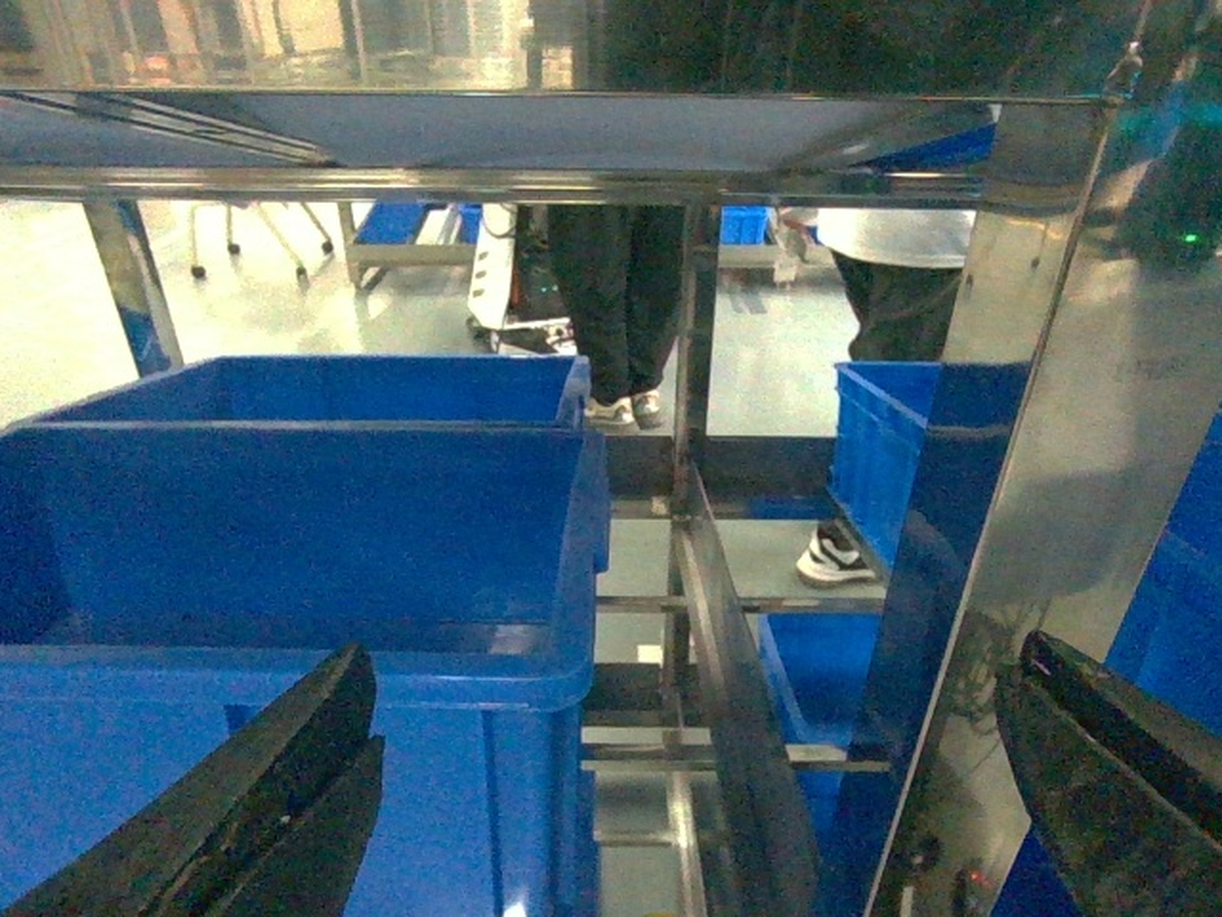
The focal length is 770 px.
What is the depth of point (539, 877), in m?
0.34
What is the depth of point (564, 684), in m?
0.28
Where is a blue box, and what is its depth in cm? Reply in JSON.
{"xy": [884, 396], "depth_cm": 78.1}
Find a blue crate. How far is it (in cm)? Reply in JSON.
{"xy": [489, 390], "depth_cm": 92.9}
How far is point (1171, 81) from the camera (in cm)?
13.3
